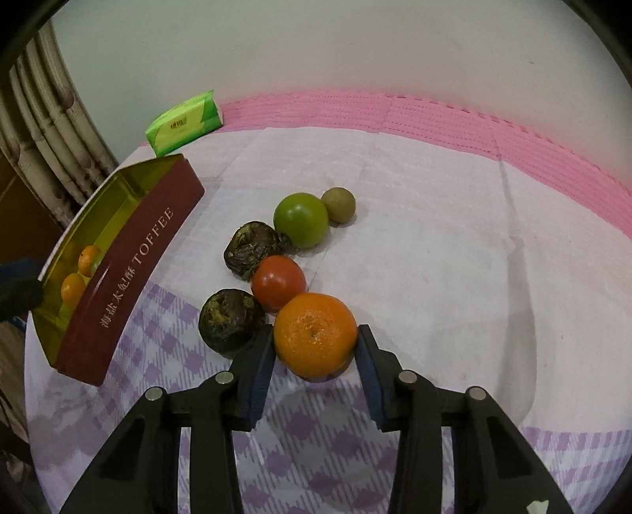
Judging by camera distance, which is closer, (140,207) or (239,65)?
(140,207)

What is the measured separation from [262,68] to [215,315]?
45.2cm

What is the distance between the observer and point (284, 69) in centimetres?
32.6

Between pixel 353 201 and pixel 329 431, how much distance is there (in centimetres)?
14.2

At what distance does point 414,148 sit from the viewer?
0.21 metres

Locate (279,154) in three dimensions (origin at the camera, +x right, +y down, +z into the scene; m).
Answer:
(-0.039, -0.123, 0.242)

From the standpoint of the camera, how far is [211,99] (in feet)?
0.96

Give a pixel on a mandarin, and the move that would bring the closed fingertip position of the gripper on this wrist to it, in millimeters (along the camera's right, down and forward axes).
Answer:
(316, 334), offset (-1, -8, -29)

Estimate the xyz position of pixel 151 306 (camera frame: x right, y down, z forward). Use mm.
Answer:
(-129, 31, 159)

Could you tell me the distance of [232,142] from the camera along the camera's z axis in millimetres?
289

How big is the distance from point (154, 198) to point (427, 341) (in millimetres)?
228

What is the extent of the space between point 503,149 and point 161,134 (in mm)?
496

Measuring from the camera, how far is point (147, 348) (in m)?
0.14

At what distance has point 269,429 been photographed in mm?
105

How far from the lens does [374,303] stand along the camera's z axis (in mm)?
137

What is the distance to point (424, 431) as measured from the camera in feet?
0.17

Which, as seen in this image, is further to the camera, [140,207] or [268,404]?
[140,207]

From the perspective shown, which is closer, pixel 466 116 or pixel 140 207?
pixel 140 207
